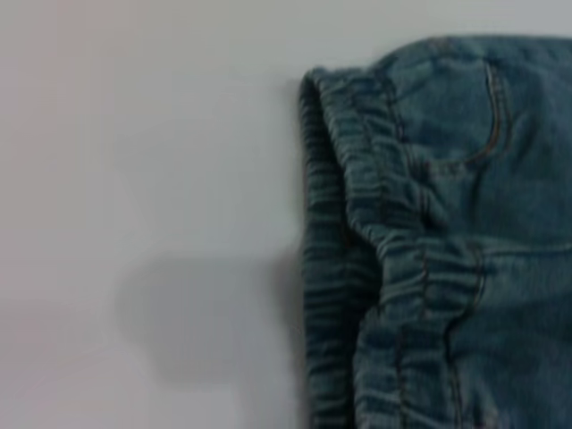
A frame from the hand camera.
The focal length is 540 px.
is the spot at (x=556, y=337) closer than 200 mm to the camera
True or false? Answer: false
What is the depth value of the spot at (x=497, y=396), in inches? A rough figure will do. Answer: I'd estimate 9 in.
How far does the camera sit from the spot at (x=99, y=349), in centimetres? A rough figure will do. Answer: The spot at (x=99, y=349) sits about 22 cm away.
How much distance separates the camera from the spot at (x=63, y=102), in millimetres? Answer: Maybe 274 mm.
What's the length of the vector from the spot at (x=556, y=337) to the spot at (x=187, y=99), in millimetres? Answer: Approximately 215 mm.
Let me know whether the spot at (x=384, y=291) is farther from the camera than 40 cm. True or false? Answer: false
